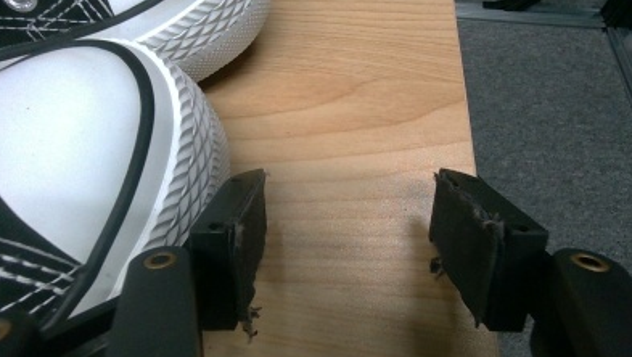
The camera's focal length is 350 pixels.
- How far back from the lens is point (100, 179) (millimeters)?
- Close to 72 mm.
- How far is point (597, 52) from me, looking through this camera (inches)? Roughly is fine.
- Point (597, 52) sits about 41 in away.
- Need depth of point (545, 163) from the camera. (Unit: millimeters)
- Roughly 843 mm from the viewpoint.
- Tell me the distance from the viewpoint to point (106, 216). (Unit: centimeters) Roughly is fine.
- Around 7 cm.
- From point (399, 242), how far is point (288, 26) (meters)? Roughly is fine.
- About 0.11 m.
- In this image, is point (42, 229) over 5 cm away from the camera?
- Yes
